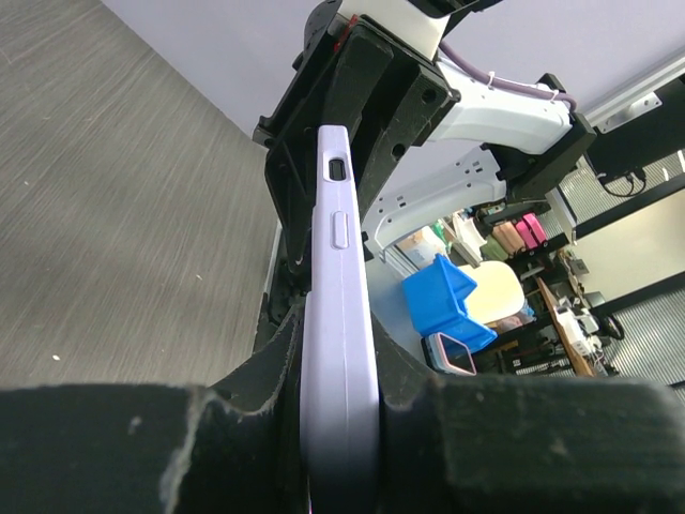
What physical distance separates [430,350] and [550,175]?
0.48 meters

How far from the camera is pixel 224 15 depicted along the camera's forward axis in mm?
659

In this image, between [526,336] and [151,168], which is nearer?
[151,168]

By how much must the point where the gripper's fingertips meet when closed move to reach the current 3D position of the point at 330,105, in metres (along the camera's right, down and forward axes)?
(-0.003, -0.095, 0.062)

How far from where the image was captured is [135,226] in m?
0.47

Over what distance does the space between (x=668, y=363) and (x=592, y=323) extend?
47.40 inches

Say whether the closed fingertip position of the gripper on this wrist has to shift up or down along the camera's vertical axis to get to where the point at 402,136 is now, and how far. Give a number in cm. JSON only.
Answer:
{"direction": "up", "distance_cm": 8.5}

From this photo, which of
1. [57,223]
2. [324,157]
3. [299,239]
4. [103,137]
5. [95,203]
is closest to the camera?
[324,157]

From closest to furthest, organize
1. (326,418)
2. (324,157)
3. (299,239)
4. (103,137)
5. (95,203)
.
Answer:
(326,418) < (324,157) < (299,239) < (95,203) < (103,137)

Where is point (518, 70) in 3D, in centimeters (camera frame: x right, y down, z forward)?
(30.3, -32.8, 72.2)

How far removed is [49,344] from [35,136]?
221mm

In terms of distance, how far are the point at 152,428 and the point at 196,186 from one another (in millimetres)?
593

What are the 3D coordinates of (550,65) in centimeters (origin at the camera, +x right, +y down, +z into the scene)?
(35.7, -33.4, 71.8)

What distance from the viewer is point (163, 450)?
0.03 metres

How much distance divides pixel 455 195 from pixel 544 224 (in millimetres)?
4236

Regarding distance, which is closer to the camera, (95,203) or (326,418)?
(326,418)

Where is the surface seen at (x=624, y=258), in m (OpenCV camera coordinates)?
(3.006, -0.007, 4.451)

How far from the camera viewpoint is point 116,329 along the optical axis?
39.3 cm

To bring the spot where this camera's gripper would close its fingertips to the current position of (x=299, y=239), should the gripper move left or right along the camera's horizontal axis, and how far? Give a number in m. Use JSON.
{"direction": "left", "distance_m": 0.020}

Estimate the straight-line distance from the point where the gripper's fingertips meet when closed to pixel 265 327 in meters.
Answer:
0.42

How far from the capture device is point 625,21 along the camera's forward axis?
672 mm

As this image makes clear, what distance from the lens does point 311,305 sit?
0.09m

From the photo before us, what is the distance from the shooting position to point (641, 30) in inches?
26.81

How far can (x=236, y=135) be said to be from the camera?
73.5 cm

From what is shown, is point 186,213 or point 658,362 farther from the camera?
point 658,362

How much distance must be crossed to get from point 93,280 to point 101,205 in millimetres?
92

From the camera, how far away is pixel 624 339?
384.4cm
